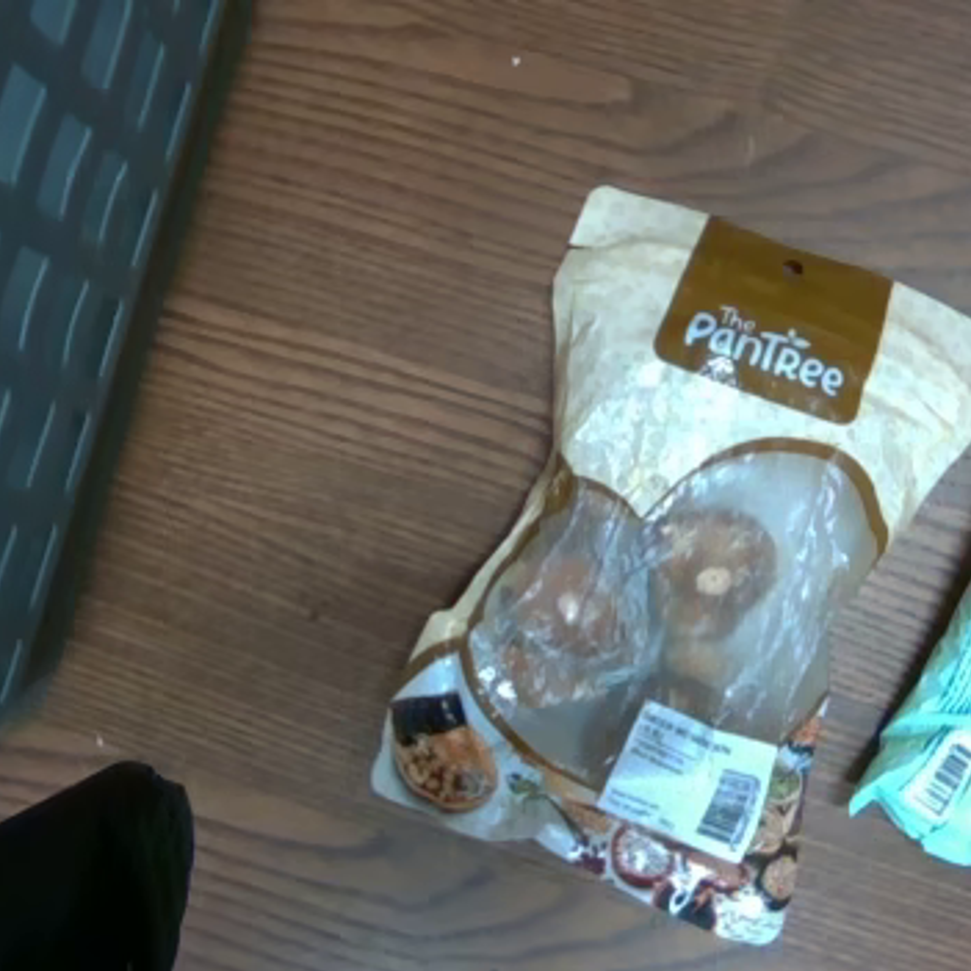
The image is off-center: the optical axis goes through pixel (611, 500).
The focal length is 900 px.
Relative to the camera, where is the white sticker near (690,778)? Axes are x right, y down, z forward; units are cm.
(2.5, 8.7, 27.9)
